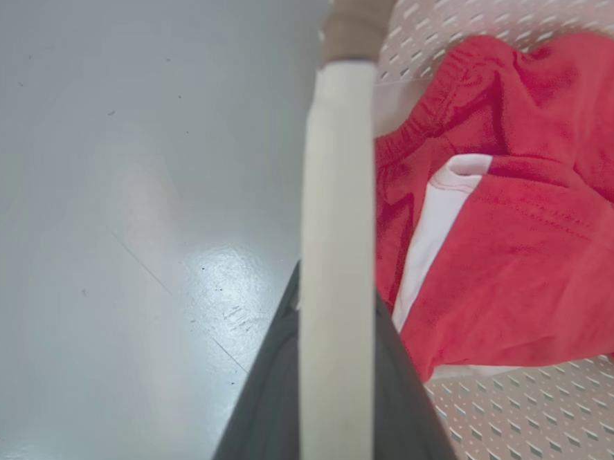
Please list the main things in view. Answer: Gripper, red and white garment, pale perforated container, grey surface
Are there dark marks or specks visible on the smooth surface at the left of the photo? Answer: Yes, dark marks and specks are visible on that surface.
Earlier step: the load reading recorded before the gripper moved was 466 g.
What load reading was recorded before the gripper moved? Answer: 466 g
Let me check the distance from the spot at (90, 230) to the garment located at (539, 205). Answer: It's about 21.7 cm.
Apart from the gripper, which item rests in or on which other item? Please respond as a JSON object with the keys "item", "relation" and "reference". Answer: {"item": "red and white garment", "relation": "in", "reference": "pale perforated container"}
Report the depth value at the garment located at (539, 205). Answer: It's 13.1 cm away.
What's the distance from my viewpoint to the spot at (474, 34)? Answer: Depth: 13.7 cm.
